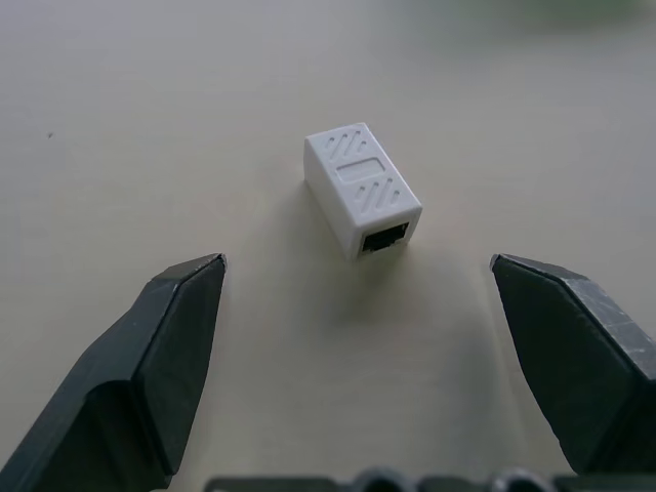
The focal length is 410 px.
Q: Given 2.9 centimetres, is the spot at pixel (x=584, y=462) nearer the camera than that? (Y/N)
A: N
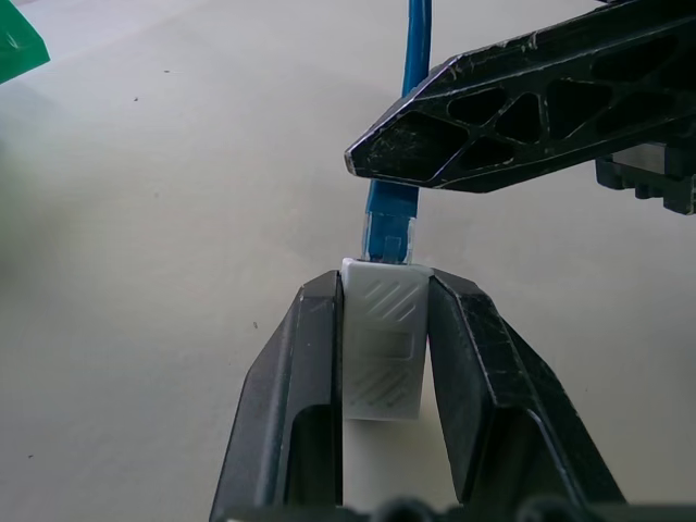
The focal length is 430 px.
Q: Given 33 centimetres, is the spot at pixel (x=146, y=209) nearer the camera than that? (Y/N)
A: Y
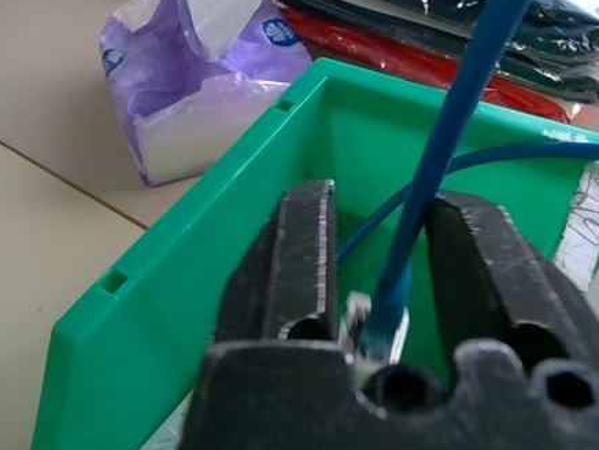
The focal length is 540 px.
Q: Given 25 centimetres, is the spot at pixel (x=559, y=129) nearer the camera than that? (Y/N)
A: Y
